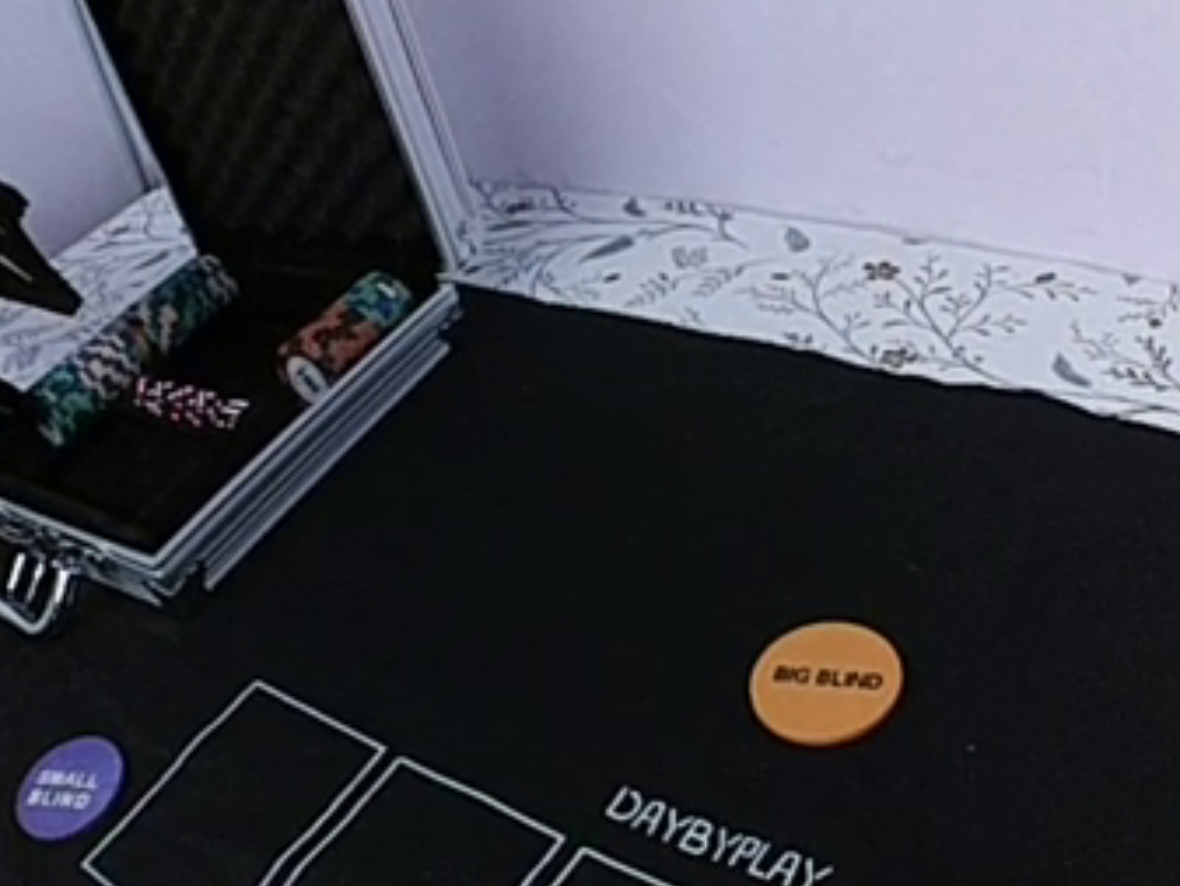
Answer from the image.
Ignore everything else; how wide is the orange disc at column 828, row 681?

Approximately 4.8 centimeters

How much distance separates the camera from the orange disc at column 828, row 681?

Approximately 37.3 centimeters

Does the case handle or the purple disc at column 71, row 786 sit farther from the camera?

The case handle

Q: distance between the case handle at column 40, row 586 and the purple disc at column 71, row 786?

Approximately 12.4 centimeters

